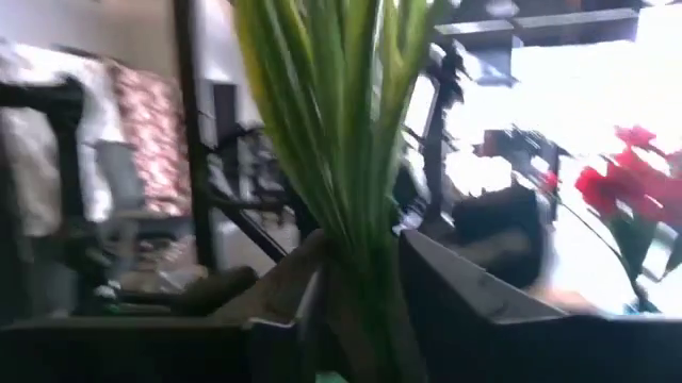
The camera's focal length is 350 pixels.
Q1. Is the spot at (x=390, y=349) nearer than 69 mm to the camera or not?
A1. no

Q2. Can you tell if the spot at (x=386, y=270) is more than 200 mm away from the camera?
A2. no

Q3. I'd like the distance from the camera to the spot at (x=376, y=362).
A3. about 115 mm

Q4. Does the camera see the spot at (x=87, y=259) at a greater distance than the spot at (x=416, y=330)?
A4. yes

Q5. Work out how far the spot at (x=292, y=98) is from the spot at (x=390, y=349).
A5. about 85 mm

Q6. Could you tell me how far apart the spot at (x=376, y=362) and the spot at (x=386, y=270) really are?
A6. about 34 mm

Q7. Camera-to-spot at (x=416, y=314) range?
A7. about 90 mm

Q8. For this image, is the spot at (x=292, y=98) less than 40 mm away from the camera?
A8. no

